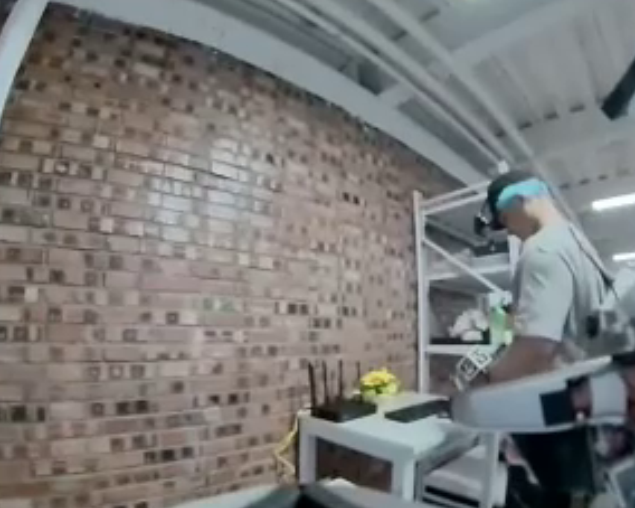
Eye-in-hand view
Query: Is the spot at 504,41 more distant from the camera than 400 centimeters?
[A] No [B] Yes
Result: A
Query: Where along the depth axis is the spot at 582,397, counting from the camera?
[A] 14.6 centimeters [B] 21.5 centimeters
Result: A
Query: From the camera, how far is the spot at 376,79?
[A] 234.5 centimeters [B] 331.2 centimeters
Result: A
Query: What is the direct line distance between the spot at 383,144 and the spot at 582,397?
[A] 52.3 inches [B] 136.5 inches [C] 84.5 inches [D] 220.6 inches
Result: C
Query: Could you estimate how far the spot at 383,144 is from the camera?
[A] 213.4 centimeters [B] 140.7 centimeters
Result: A
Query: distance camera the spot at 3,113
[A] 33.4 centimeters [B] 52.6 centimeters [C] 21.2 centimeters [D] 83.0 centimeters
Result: D
